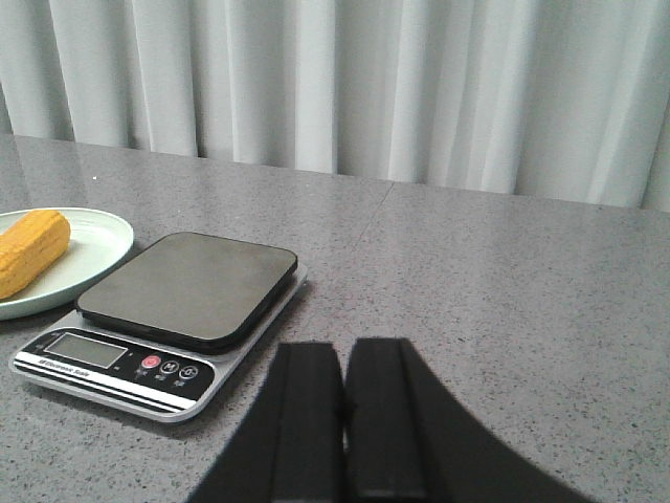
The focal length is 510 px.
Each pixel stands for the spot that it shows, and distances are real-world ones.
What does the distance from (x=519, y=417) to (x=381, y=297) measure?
163 millimetres

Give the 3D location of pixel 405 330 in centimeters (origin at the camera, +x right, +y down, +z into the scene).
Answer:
(6.1, 7.5, 42.3)

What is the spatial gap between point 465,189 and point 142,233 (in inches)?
17.00

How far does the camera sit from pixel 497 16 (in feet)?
2.134

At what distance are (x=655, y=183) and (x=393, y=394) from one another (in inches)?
28.55

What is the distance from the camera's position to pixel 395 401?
8.8cm

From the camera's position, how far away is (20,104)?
888 millimetres

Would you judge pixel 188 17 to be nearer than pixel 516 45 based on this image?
No

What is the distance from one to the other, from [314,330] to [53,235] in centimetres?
28.3

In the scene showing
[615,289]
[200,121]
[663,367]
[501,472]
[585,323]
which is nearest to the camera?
[501,472]

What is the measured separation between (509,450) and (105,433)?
1.042 ft

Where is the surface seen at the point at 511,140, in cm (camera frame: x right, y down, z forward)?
(23.9, -13.1, 69.0)

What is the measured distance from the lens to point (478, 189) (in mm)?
734

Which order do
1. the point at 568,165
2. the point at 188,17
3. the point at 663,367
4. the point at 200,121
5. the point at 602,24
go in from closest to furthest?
1. the point at 663,367
2. the point at 602,24
3. the point at 568,165
4. the point at 188,17
5. the point at 200,121

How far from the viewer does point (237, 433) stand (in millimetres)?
78

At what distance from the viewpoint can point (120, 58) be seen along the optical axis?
0.823 m

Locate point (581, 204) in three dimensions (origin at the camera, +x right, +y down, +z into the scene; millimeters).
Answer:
(328, -45, 682)

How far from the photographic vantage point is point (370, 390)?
0.301 ft

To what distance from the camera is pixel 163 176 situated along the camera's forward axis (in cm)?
74.1

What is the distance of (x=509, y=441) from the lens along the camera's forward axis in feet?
1.061

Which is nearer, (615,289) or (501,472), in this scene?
(501,472)

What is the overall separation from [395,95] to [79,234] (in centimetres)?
43.7

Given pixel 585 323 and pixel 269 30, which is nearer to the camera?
pixel 585 323
